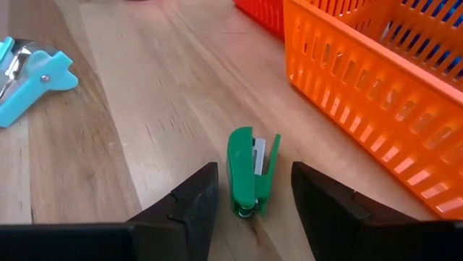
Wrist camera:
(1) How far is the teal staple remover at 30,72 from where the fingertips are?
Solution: 0.139 m.
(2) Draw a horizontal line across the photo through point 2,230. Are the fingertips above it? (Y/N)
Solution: Y.
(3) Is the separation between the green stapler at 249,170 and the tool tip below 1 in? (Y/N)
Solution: Y.
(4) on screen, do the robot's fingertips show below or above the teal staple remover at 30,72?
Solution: Below.
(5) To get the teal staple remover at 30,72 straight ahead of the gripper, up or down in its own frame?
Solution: Up.
